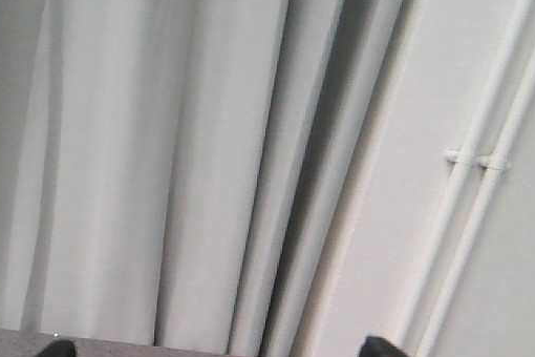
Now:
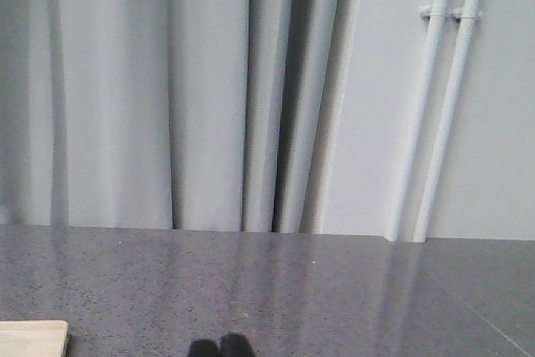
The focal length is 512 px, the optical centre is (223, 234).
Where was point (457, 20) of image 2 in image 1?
[484, 168]
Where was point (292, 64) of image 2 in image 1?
[302, 189]
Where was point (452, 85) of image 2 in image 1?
[469, 234]
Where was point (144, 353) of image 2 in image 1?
out of view
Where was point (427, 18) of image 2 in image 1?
[452, 163]
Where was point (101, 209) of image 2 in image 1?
[78, 315]
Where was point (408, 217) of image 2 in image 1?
out of view
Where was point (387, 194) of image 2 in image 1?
[387, 332]
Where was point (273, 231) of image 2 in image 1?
[261, 354]
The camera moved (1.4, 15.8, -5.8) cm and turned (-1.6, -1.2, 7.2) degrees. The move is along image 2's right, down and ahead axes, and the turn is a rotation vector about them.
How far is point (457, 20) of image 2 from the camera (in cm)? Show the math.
Same point in image 1: (484, 168)
Lens distortion: small
Without the rotation = (484, 168) rotated by (1.6, 1.2, -7.2) degrees = (488, 119)
Disparity in y = 119 - 20 = 99 px
Pixels from centre = 119 - 234 = -115 px
Depth = (focal length * move down - pixels from centre * move ahead) / disparity = (512 * 15.8 - (-115) * (-5.8)) / 99 = (8089.6 - 667) / 99 = 7422.6 / 99 = 75.0 cm
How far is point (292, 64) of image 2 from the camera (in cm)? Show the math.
Same point in image 1: (302, 189)
Lens distortion: small
Without the rotation = (302, 189) rotated by (1.6, 1.2, -7.2) degrees = (306, 164)
Disparity in y = 164 - 64 = 100 px
Pixels from centre = 164 - 234 = -70 px
Depth = (focal length * move down - pixels from centre * move ahead) / disparity = (512 * 15.8 - (-70) * (-5.8)) / 100 = (8089.6 - 406) / 100 = 7683.6 / 100 = 76.8 cm
